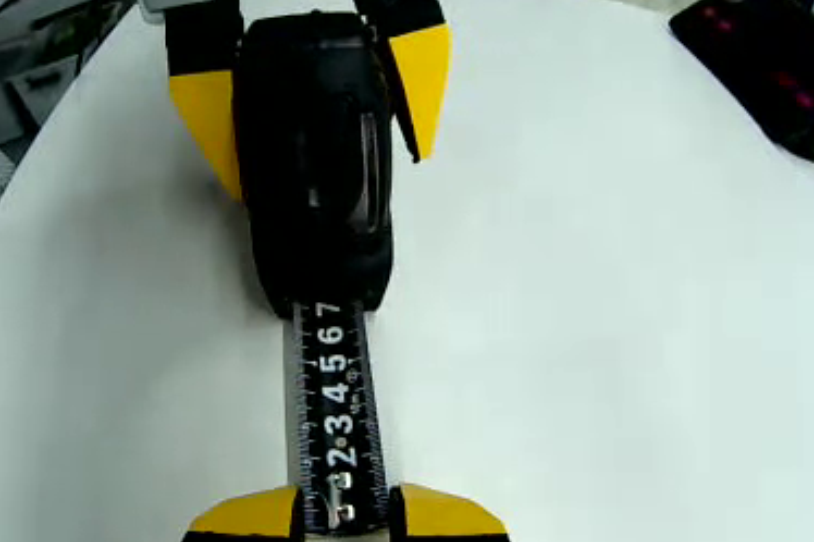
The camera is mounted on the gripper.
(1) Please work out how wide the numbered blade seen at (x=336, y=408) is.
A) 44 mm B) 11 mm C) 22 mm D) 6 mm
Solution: C
